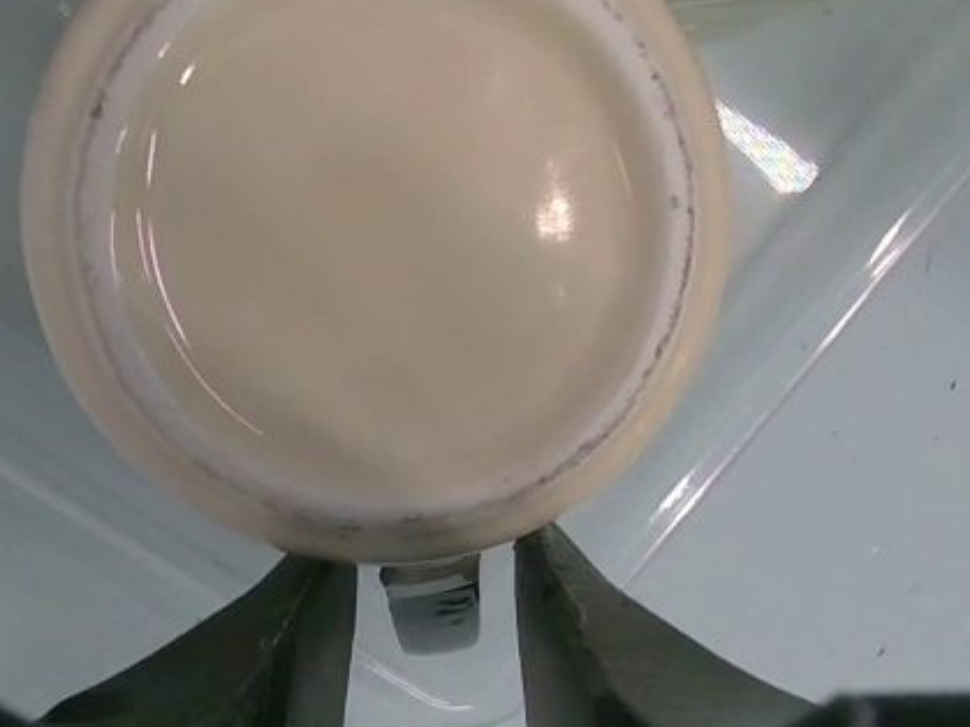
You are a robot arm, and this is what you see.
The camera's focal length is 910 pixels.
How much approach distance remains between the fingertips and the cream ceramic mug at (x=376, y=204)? 0.5 centimeters
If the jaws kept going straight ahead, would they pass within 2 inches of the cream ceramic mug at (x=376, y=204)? No
